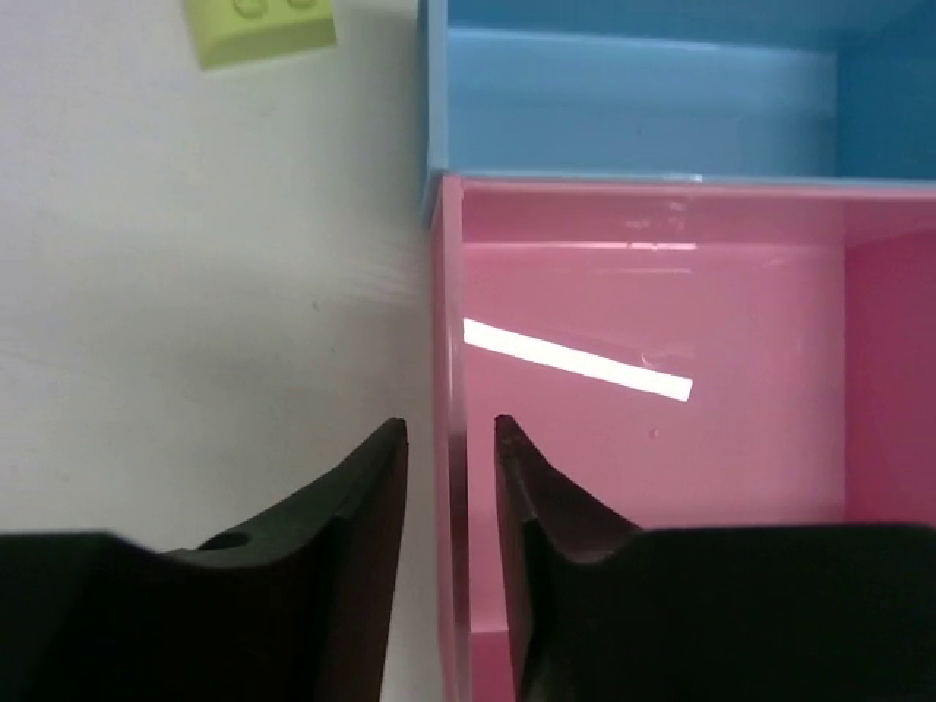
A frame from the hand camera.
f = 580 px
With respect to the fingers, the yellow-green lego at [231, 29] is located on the left.
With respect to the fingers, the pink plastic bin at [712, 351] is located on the right.
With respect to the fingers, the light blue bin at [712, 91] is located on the right.
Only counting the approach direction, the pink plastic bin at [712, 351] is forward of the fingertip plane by 2.5 inches.
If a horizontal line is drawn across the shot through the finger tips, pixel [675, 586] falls below it.
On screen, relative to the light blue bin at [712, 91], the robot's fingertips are lower.
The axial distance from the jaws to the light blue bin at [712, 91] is 5.6 inches.
